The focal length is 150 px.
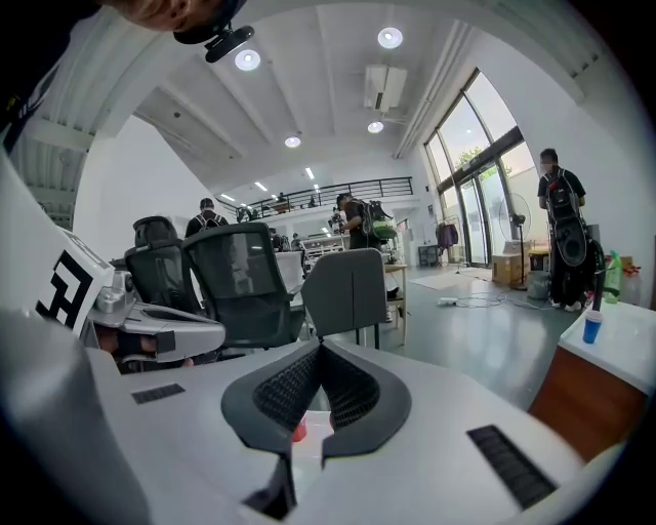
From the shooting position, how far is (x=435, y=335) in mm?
1116

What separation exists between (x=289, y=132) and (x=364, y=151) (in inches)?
104.65

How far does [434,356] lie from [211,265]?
4.868 ft

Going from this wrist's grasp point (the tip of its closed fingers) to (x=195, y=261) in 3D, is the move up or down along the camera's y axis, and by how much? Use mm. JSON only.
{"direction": "up", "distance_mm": 59}

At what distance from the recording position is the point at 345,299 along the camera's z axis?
69.2cm

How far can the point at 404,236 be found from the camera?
5357 mm

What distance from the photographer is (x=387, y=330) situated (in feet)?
4.563

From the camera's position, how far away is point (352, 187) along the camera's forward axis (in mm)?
5053

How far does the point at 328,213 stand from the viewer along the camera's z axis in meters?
5.283

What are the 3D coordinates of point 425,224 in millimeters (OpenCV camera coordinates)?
(3281, -1294, 4541)

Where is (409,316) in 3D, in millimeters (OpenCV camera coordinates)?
(939, 603, 1587)

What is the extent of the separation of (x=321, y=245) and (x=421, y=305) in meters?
4.187

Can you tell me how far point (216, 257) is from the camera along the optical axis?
1.980 feet

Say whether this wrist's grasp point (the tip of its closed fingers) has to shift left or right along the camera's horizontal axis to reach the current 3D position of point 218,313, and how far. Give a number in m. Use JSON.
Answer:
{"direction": "left", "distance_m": 0.582}

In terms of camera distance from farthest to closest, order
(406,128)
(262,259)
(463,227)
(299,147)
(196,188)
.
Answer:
(299,147) > (406,128) > (463,227) > (196,188) > (262,259)

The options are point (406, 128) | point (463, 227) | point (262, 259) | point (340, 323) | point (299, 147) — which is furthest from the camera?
point (299, 147)

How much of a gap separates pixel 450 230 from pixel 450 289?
2.390 m

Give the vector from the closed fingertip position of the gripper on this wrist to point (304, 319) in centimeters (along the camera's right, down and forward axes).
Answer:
(-13.7, 32.2, 88.7)

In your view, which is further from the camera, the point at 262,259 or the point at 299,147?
the point at 299,147

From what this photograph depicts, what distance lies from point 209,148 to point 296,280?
19.397 ft

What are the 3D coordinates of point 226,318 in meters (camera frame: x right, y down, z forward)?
(-0.536, 0.295, 0.718)

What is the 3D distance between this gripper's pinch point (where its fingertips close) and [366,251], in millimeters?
590

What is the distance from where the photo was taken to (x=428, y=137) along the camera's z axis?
358.2cm

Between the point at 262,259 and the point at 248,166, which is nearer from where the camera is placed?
the point at 262,259

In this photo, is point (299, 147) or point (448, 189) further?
point (299, 147)

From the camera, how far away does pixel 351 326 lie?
73.6 centimetres

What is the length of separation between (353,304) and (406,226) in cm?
558.0
